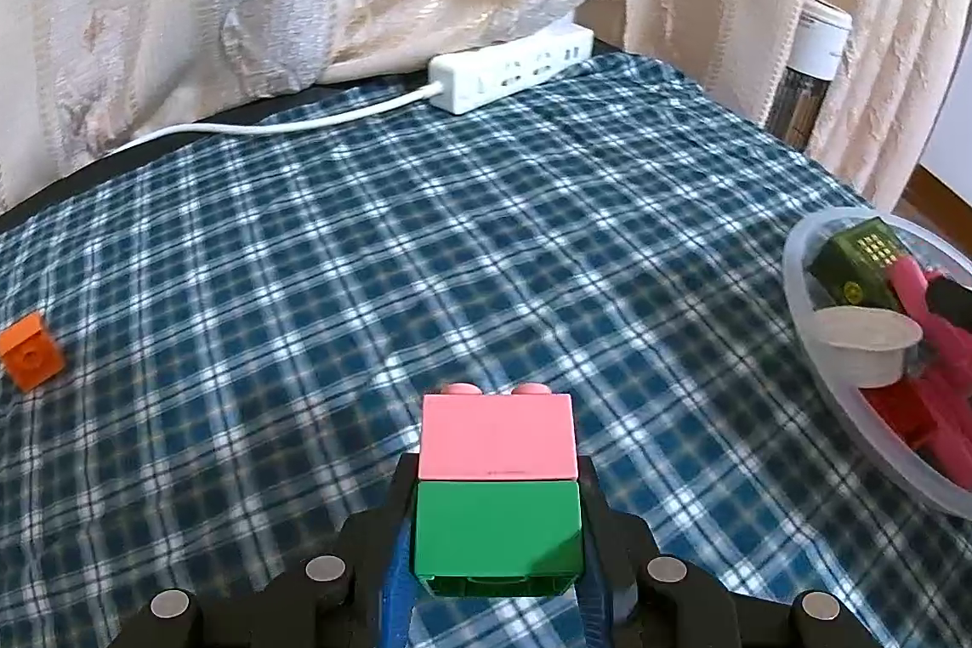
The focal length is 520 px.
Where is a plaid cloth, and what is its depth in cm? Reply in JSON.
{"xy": [287, 284], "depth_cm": 25.9}
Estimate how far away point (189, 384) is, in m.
0.21
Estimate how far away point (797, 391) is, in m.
0.22
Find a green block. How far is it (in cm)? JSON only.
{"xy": [497, 532], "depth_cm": 9.2}
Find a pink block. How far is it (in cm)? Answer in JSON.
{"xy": [497, 434], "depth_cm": 10.3}
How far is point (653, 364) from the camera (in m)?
0.23
